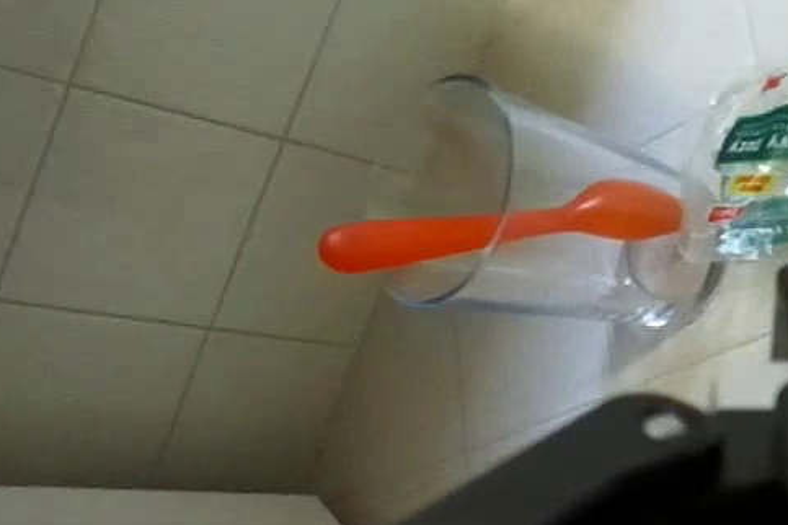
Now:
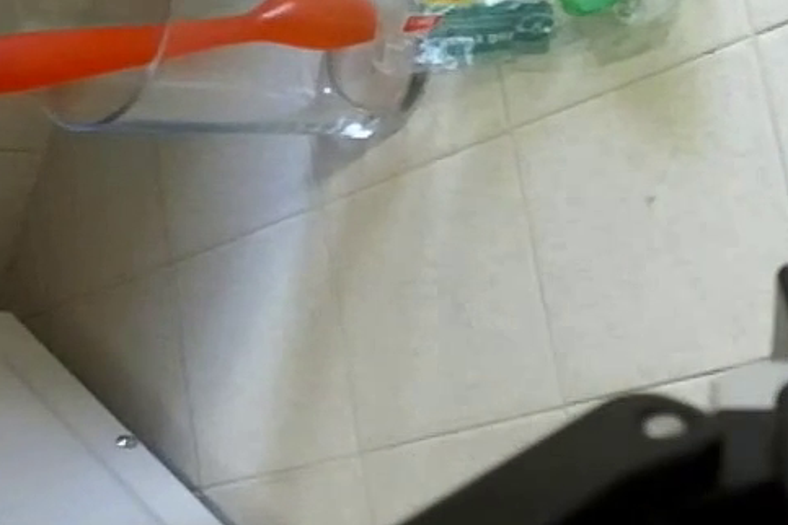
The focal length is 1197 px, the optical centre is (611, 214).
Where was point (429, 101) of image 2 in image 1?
[726, 292]
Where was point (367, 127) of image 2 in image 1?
[663, 318]
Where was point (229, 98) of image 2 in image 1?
[541, 284]
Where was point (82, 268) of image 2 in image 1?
[383, 455]
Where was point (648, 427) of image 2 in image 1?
on the gripper
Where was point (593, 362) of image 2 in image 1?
out of view
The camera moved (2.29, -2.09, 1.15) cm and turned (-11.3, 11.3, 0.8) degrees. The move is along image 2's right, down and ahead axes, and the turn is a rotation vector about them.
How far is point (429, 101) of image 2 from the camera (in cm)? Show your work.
Match in image 1: (726, 292)
Lens distortion: small
Without the rotation = (726, 292) rotated by (11.3, -11.3, -0.8) degrees = (488, 54)
Disparity in x = 488 - 429 = 59 px
Pixels from centre = 488 - 611 = -123 px
Depth = (focal length · move right - pixels from centre · move ahead) / disparity = (1197 · 2.29 - (-123) · 1.15) / 59 = (2741.13 - (-141.45)) / 59 = 2882.58 / 59 = 48.9 cm
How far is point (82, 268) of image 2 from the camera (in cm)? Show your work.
Match in image 1: (383, 455)
Lens distortion: small
Without the rotation = (383, 455) rotated by (11.3, -11.3, -0.8) degrees = (134, 227)
Disparity in x = 134 - 82 = 52 px
Pixels from centre = 134 - 611 = -477 px
Depth = (focal length · move right - pixels from centre · move ahead) / disparity = (1197 · 2.29 - (-477) · 1.15) / 52 = (2741.13 - (-548.55)) / 52 = 3289.68 / 52 = 63.3 cm
